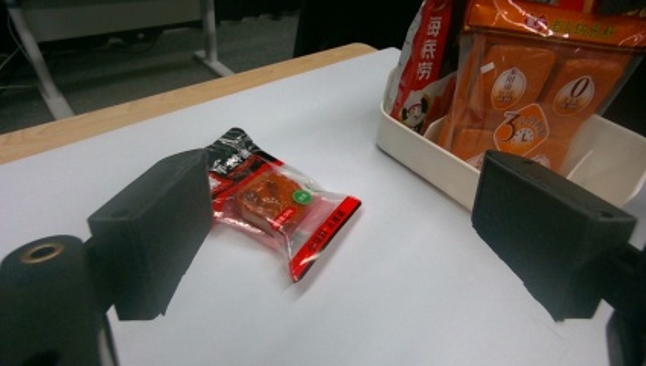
Operator: How far is the point at <220, 116> from the point at <3, 124>?
A) 142.0 centimetres
B) 246.1 centimetres
Robot: A) 142.0 centimetres
Operator: How far is the packet at <275, 202> from the point at <236, 334>?
A) 4.5 centimetres
B) 15.9 centimetres
C) 10.5 centimetres
D) 6.9 centimetres
Robot: C) 10.5 centimetres
Operator: How far is the point at <288, 264> from the point at <153, 48>?
A) 297.8 centimetres
B) 209.7 centimetres
Robot: B) 209.7 centimetres
Operator: How far is the point at <250, 40> from the point at <299, 177>?
A) 145.0 centimetres
B) 211.3 centimetres
Robot: B) 211.3 centimetres
Operator: Is the packet at <275, 202> less than 10 centimetres from the camera?
A) Yes
B) No
Robot: B) No
Operator: What's the depth of the point at <220, 116> in this frame?
A) 39.2 centimetres
B) 26.1 centimetres
C) 59.0 centimetres
D) 17.3 centimetres
Robot: A) 39.2 centimetres
Operator: Report the depth value at the point at <250, 40>.
A) 423.0 centimetres
B) 215.9 centimetres
C) 828.8 centimetres
Robot: B) 215.9 centimetres
